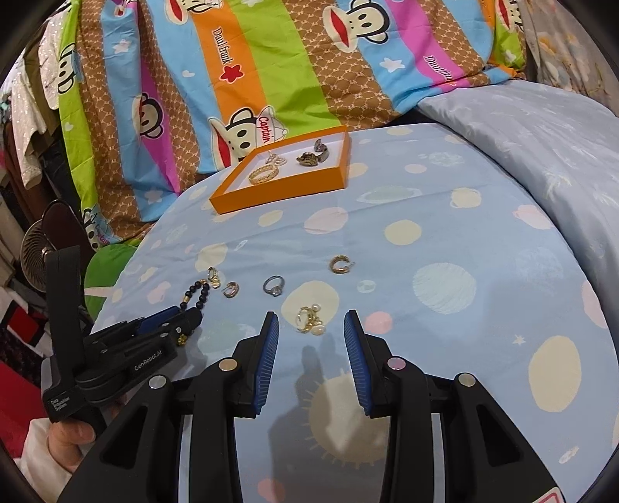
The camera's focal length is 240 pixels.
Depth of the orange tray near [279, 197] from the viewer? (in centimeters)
31.7
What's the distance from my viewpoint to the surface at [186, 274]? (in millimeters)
281
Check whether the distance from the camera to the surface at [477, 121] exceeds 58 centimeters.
no
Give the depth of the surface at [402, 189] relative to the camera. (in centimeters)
25.2
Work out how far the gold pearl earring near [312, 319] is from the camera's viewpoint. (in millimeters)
176
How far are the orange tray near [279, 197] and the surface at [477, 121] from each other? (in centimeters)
34.0
